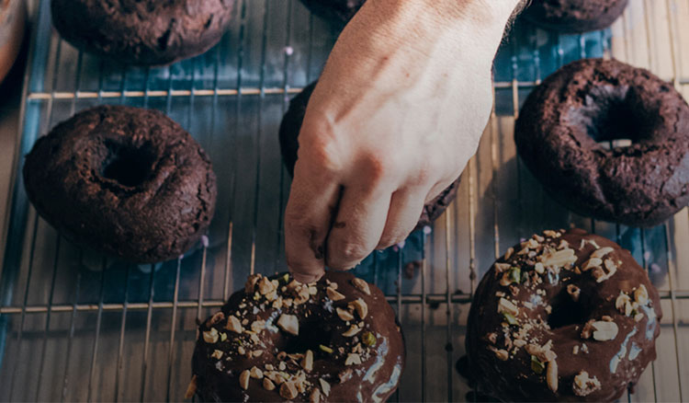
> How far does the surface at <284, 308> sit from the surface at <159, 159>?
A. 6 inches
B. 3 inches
B
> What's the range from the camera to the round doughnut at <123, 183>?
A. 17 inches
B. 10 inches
A
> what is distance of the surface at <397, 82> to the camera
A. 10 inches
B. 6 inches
A
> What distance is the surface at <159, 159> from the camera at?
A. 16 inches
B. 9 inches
A
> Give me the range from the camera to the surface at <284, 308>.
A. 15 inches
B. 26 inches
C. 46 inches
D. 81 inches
A
